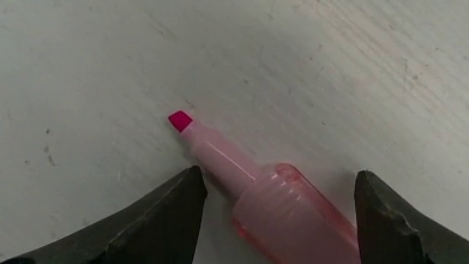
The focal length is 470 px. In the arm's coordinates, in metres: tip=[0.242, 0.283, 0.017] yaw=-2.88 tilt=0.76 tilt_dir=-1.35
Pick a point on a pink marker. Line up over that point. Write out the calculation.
Pink marker: pixel (282, 215)
Spot straight below the gripper: (278, 181)
Gap right in the image ≈ 0.001 m
Gap up in the image ≈ -0.011 m
Image right, in the arm's axes = (cos(yaw), sin(yaw)) = (cos(-2.88), sin(-2.88)) = (-0.966, -0.259)
Image up, in the arm's axes = (-sin(yaw), cos(yaw)) = (0.259, -0.966)
Move = gap right × image right + gap up × image up = 0.001 × (-0.966, -0.259) + (-0.011) × (0.259, -0.966) = (-0.004, 0.010) m
Target = tip + move = (0.242, 0.283) + (-0.004, 0.010) = (0.238, 0.293) m
Distance to move = √((-0.004)² + 0.010²) = 0.011 m
Lined up to begin with (within 0.02 m)? 0.011 < 0.02, so yes
